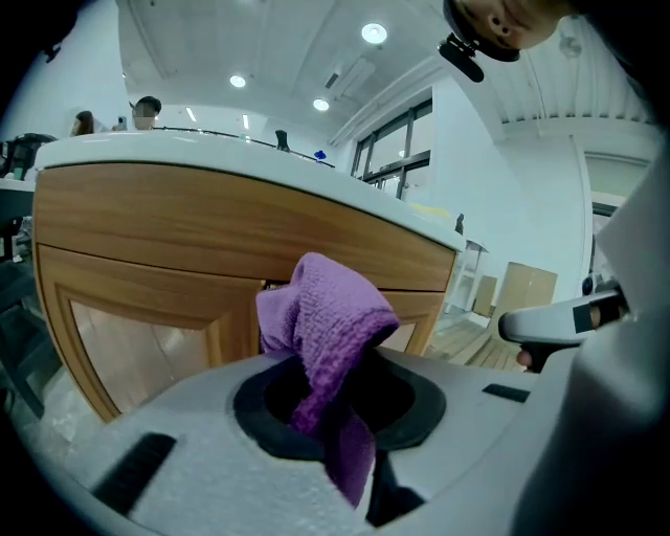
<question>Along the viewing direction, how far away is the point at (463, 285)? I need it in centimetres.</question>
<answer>Roughly 160.0 centimetres.</answer>
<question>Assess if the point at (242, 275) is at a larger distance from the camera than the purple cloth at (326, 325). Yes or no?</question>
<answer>yes</answer>
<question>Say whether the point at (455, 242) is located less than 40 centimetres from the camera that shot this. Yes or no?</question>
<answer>yes</answer>
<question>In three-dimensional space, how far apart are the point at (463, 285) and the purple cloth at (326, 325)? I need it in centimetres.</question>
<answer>That's roughly 219.6 centimetres.</answer>
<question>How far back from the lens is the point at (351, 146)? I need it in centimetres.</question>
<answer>Its depth is about 491.1 centimetres.</answer>
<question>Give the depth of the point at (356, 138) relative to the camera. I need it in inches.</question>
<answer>188.1 inches.</answer>
